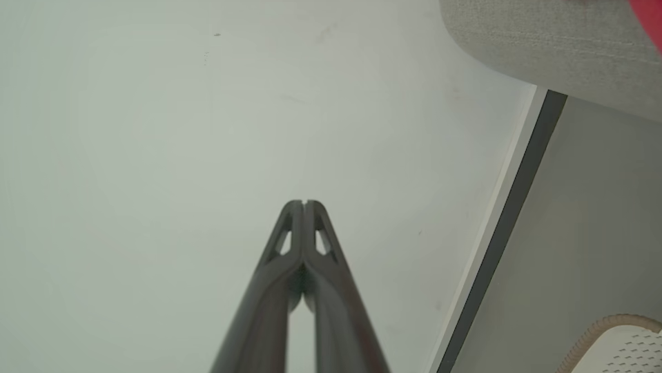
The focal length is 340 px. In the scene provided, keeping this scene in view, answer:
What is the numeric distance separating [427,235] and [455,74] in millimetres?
311

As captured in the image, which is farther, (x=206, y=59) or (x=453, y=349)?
(x=453, y=349)

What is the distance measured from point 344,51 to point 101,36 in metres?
0.358

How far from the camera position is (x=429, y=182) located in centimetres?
62.0

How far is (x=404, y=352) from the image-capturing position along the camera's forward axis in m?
0.854

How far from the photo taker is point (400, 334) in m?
0.820

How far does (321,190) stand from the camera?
2.003ft

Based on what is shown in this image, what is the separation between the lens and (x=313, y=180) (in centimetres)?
60.1

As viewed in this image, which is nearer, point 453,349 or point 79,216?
point 79,216

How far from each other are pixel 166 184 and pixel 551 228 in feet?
2.259

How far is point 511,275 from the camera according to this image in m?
0.720

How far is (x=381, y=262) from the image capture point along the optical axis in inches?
27.81

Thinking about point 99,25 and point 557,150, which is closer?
point 99,25

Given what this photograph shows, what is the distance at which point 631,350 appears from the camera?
14.29 inches

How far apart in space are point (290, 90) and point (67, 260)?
0.525 m

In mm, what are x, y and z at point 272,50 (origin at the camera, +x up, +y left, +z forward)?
(203, 88, 487)

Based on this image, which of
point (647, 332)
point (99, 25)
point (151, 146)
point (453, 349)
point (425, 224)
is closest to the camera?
point (647, 332)

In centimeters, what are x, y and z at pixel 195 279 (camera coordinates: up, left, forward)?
(-17.4, 25.5, 62.7)

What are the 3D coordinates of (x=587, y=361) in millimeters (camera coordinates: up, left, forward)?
(-183, -267, 371)

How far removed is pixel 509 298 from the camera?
72.9cm

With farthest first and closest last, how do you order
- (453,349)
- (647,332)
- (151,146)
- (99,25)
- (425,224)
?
(453,349)
(425,224)
(151,146)
(99,25)
(647,332)

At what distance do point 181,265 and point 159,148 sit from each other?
0.733ft

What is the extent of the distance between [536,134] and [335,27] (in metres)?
0.384
